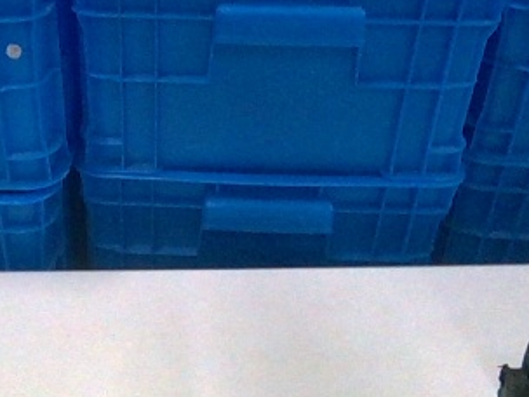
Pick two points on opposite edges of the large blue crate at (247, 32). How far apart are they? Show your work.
Actual size ≈ 29.1 cm
Endpoints: (81, 30), (487, 35)
Size in the image = √((487 - 81)² + (35 - 30)²) = 406 px
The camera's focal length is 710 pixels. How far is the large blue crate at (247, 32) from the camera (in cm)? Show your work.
Depth = focal length × actual size / size in the image = 710 × 29.1 / 406 = 50.9 cm
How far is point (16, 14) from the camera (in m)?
0.462
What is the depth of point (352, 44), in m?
0.492
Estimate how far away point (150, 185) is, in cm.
56.6
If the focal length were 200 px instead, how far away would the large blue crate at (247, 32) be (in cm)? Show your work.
Depth = focal length × actual size / size in the image = 200 × 29.1 / 406 = 14.3 cm
